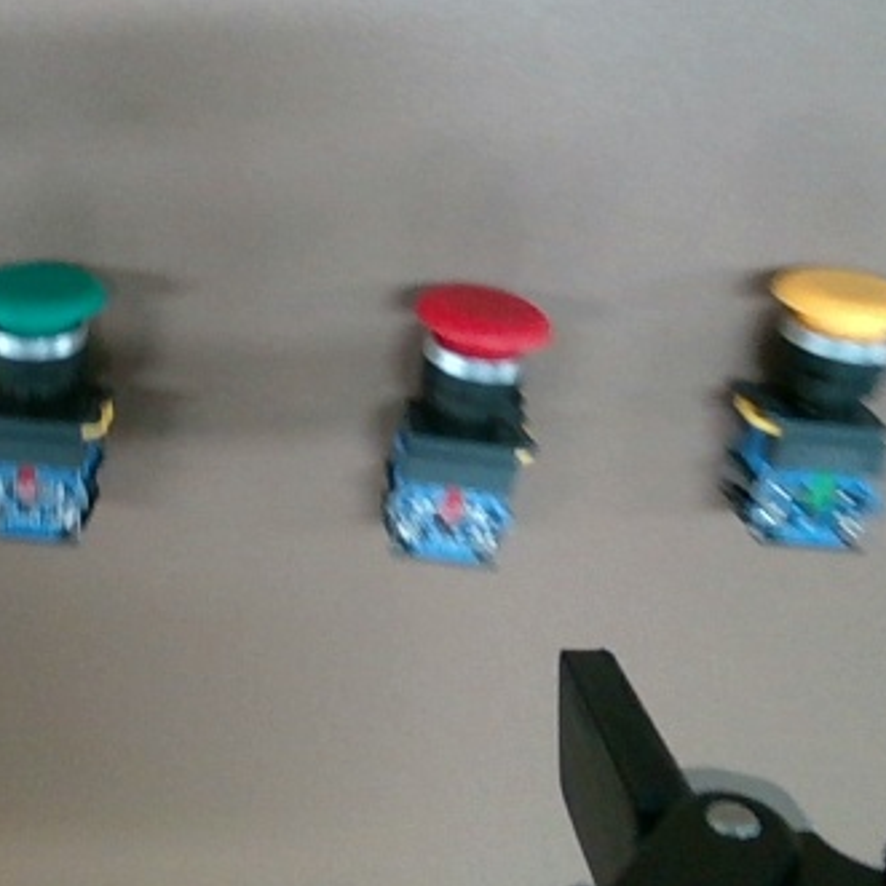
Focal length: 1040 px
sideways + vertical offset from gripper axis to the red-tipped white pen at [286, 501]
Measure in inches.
I'd need a view that shows the red-tipped white pen, and this one doesn't.
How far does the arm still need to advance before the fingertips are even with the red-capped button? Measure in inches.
approximately 5.3 inches
